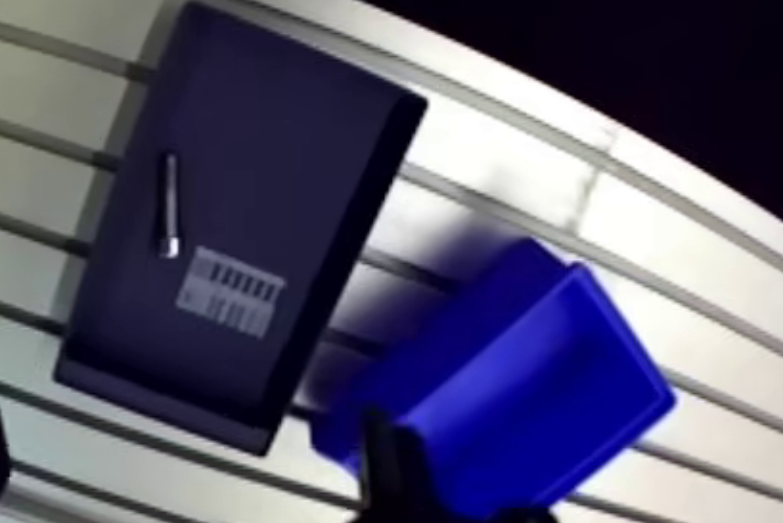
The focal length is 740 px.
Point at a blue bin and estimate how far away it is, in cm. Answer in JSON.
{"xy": [523, 384], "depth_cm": 42.4}
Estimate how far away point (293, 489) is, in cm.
44.8
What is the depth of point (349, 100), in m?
0.356
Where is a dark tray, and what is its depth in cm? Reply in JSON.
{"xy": [282, 127], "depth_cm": 35.9}
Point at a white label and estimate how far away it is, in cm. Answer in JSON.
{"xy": [228, 294], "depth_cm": 39.0}
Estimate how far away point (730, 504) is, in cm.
47.1
